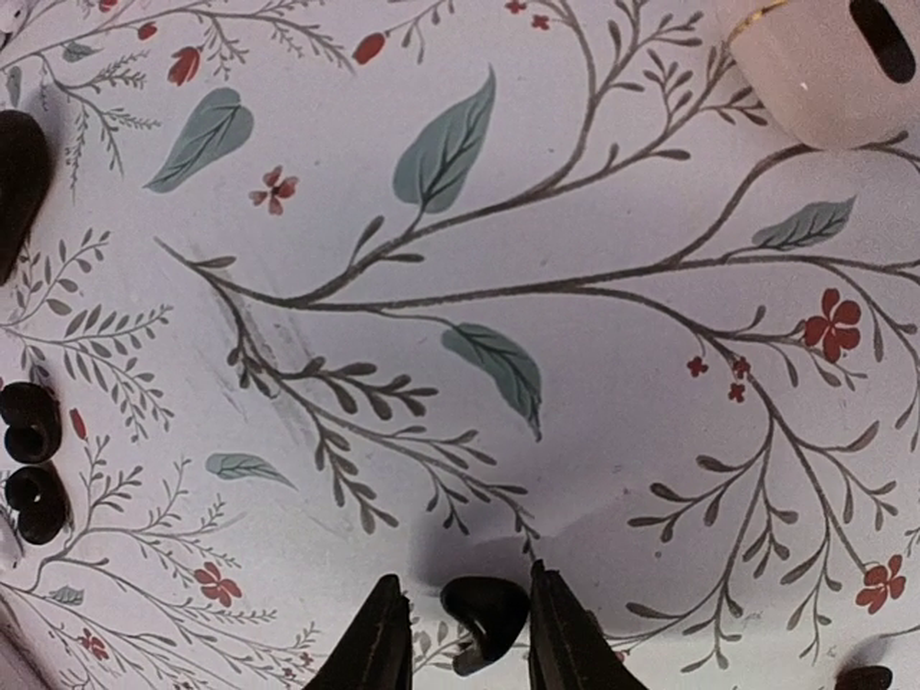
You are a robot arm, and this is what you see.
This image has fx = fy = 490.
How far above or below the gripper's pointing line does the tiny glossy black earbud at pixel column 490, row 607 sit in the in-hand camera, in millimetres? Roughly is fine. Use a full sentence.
In the wrist camera image, the vertical offset of the tiny glossy black earbud at pixel column 490, row 607 from the gripper's pointing line is 6 millimeters down.
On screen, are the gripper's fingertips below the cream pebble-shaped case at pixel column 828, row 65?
Yes.
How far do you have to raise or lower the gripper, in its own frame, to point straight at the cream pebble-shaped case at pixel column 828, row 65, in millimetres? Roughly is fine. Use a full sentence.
On the wrist cam picture, the cream pebble-shaped case is away from where the fingers aim, vertically, by 106 millimeters up.
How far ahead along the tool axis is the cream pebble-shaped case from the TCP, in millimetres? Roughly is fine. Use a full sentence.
The approach depth from the fingertips to the cream pebble-shaped case is about 14 millimeters.
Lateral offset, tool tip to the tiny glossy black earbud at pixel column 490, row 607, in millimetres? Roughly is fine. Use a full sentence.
Lining my fingers up with the tiny glossy black earbud at pixel column 490, row 607 takes a sideways move of 5 millimeters to the right.
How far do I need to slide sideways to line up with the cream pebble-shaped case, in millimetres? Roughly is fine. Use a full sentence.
The left-right offset of the cream pebble-shaped case with respect to the end effector is 65 millimeters to the right.
